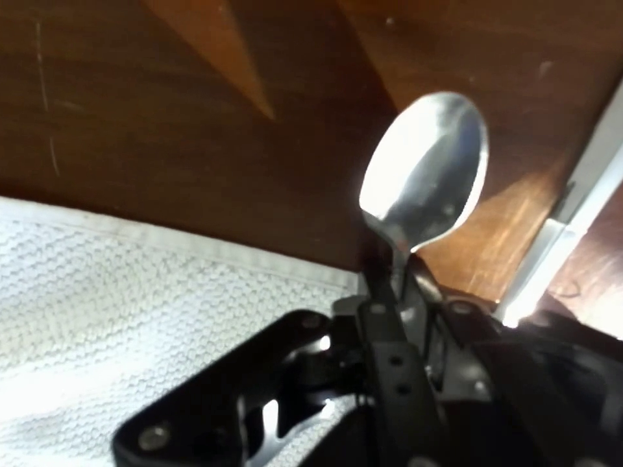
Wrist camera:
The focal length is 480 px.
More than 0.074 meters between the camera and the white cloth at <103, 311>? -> Yes.
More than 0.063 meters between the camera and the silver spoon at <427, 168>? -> Yes.
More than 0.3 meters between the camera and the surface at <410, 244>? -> No.
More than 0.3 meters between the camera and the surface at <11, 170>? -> No.
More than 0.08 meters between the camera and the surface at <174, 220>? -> Yes.
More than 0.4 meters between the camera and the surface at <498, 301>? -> No.
